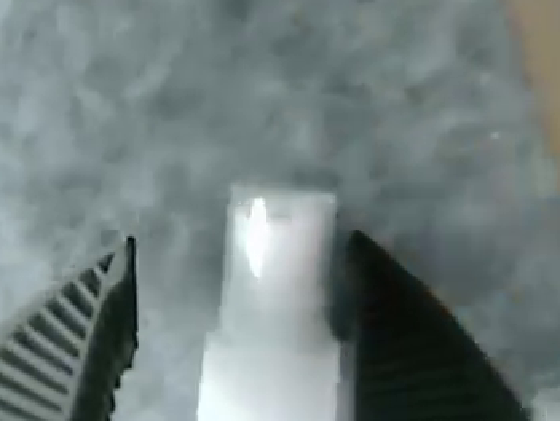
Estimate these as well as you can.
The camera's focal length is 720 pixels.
Can you measure the surface at [383, 187] to the surface at [536, 93]? Answer in m. Round it.
Roughly 0.03 metres

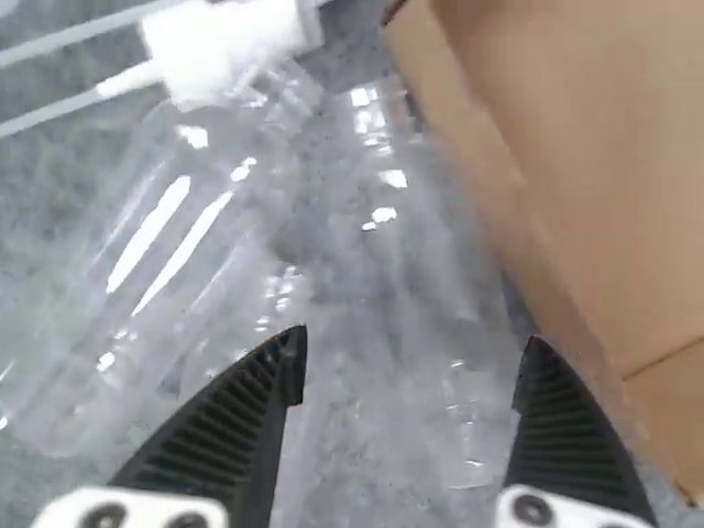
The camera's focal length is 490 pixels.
Can you measure the surface at [433, 165] to the surface at [233, 133]? Answer in m. Round it.
Roughly 0.06 metres

